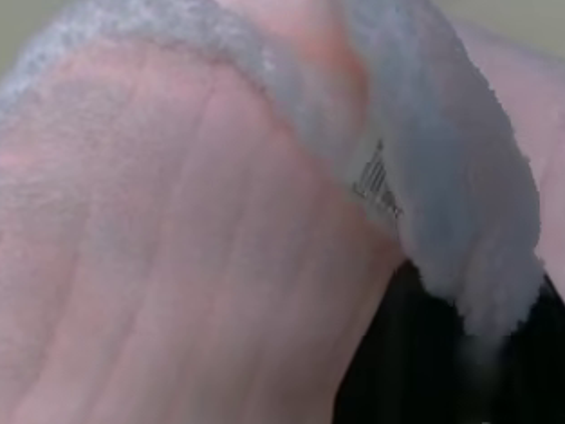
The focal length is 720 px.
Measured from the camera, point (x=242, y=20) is 13 cm away.
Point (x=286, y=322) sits 14 cm from the camera.
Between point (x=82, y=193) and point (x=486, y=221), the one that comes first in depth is point (x=486, y=221).
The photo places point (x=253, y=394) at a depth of 14 cm.
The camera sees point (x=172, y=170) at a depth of 14 cm.
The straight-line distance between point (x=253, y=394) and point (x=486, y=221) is 7 cm.
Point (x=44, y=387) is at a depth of 14 cm.
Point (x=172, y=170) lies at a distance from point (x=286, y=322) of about 4 cm.
